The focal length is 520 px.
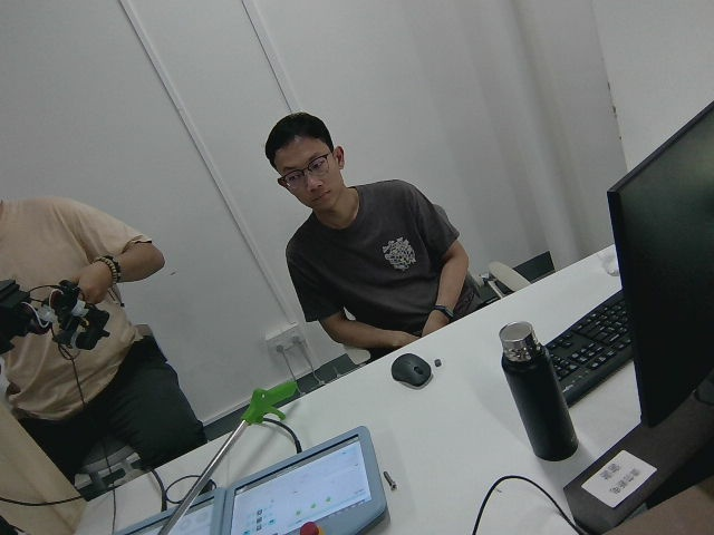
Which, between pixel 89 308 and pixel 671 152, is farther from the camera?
pixel 89 308

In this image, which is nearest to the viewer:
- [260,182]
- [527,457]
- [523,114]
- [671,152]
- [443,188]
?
[671,152]

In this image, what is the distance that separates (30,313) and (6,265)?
41.8 cm

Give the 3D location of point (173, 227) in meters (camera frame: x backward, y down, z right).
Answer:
(-2.224, -0.164, -0.797)

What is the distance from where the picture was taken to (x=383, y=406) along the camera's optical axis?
1070mm

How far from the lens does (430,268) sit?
153.5 centimetres

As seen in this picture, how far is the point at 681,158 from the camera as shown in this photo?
53.2cm

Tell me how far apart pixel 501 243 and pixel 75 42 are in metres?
2.04

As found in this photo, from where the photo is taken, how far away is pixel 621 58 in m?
1.70

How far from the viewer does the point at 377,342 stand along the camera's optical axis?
148.3 cm

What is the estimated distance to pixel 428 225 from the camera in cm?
150.7

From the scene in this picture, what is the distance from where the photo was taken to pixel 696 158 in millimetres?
548

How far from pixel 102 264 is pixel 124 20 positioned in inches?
45.38

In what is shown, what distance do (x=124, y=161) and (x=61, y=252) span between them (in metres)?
0.83

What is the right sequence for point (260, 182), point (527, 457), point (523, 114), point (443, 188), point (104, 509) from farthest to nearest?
1. point (443, 188)
2. point (260, 182)
3. point (523, 114)
4. point (104, 509)
5. point (527, 457)

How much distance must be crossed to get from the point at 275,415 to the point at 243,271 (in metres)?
1.24

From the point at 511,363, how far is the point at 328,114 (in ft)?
5.68

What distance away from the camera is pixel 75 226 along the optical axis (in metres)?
1.42

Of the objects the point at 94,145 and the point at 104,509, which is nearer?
the point at 104,509

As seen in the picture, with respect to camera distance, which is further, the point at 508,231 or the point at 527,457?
the point at 508,231

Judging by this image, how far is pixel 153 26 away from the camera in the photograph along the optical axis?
1993 mm

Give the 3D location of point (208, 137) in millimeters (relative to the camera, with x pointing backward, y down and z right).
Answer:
(-2150, -535, -626)

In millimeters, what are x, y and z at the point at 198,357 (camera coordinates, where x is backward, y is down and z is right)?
(-2423, 430, -753)
